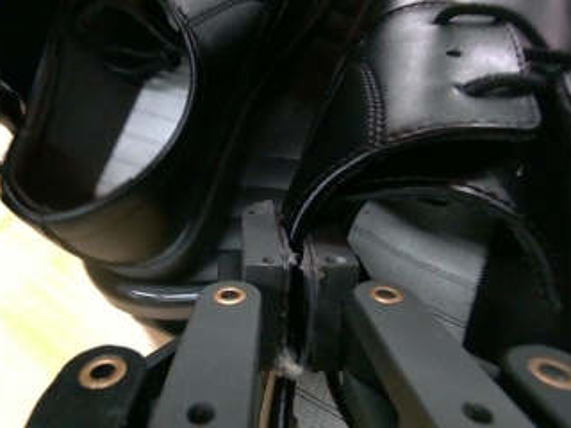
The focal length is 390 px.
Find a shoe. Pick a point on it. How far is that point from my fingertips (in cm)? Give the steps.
Where the fingertips would meet: pixel (283, 236), depth ≈ 11.2 cm
Shoe: pixel (147, 68), depth ≈ 20.5 cm
Ahead = object depth − fingertip depth = 20.5 − 11.2 = 9.3 cm
Right of the fingertips ≈ -6.4 cm
Down from the fingertips ≈ -8.3 cm
Straight-line distance = √(ahead² + right² + down²) = √(9.3² + (-6.4)² + (-8.3)²) = 14.0 cm
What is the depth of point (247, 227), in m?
0.096
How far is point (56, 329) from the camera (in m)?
0.320
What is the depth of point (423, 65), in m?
0.096
